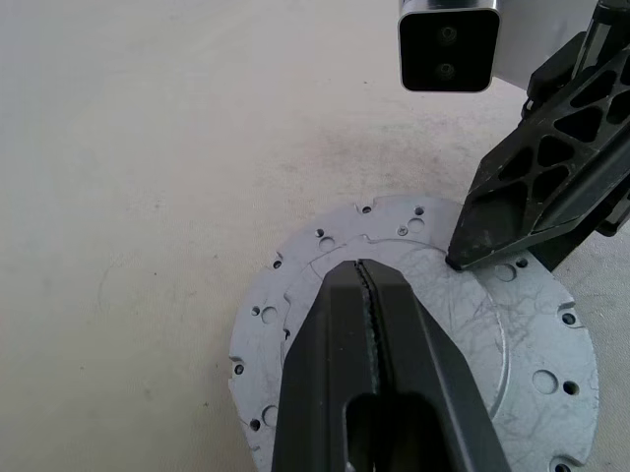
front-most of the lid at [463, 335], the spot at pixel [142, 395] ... lid at [463, 335]
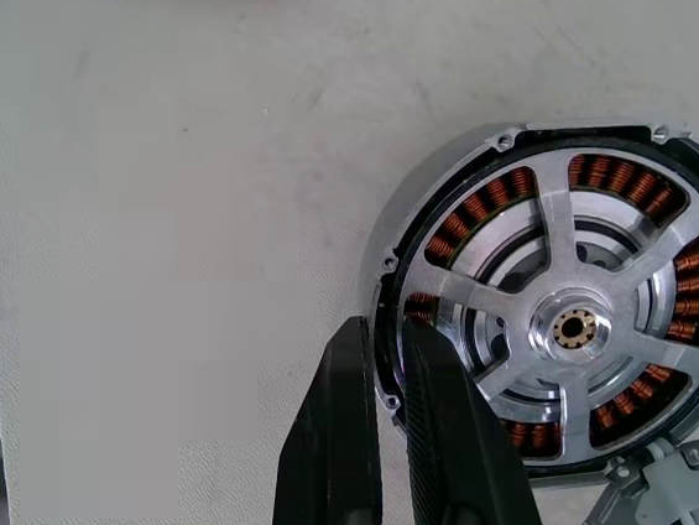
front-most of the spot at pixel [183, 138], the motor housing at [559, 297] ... motor housing at [559, 297]
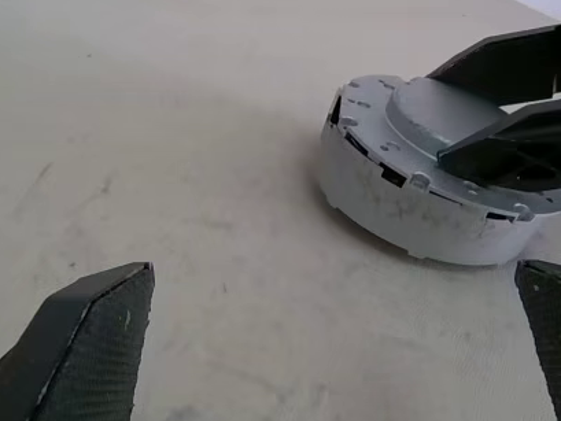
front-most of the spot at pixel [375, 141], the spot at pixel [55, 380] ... spot at pixel [55, 380]
